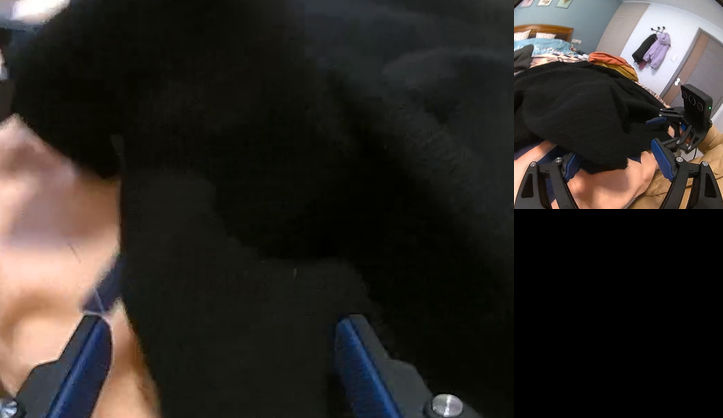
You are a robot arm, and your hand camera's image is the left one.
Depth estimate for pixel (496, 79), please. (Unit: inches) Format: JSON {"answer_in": 8.5}
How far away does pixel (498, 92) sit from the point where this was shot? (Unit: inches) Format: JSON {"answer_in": 8.3}
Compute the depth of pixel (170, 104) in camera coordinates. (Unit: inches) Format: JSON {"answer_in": 5.3}
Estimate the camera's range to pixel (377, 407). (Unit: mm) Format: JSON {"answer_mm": 86}
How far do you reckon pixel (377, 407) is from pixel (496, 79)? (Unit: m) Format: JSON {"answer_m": 0.211}
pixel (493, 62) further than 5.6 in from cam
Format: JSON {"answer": true}
